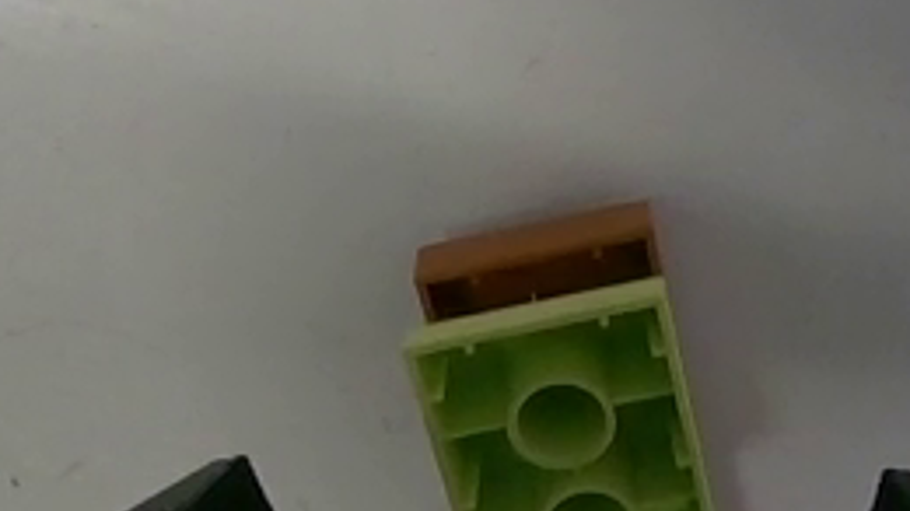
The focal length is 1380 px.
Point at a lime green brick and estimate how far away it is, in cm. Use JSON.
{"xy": [561, 421], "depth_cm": 17.4}
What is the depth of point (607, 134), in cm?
18.0
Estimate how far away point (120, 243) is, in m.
0.183
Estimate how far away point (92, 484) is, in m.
0.200
